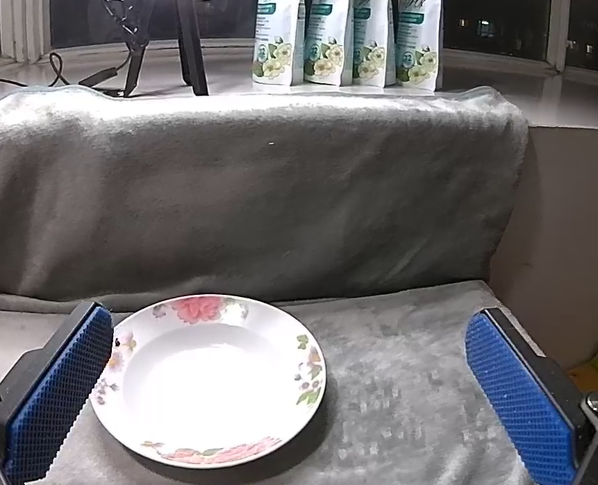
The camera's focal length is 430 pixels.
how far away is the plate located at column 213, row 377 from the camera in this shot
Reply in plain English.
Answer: The camera sees the plate located at column 213, row 377 at a depth of 0.332 metres.
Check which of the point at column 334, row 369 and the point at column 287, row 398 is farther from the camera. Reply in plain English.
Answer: Of the point at column 334, row 369 and the point at column 287, row 398, the one sitting further away is the point at column 334, row 369.
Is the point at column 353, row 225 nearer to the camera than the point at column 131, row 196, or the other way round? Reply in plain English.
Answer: Comparing the point at column 131, row 196 and the point at column 353, row 225, the smaller distance from the camera belongs to the point at column 131, row 196.
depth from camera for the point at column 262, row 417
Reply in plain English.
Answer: In camera coordinates, the point at column 262, row 417 has a depth of 0.296 metres.
